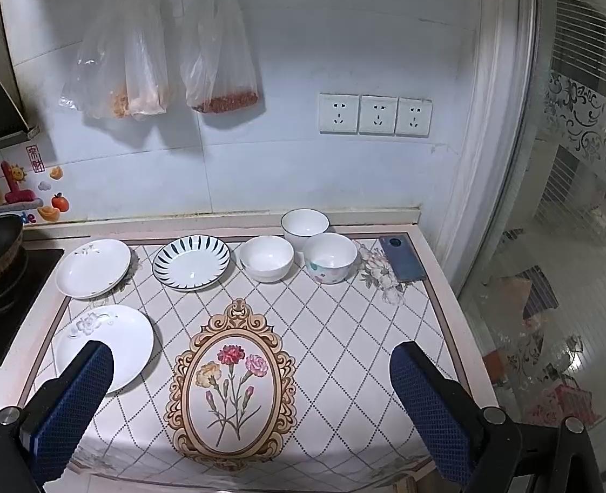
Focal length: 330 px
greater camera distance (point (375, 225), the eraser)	eraser not found
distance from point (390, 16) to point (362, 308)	61.1 cm
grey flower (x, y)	(86, 324)
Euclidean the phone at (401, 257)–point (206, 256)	47.3 cm
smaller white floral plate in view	yes
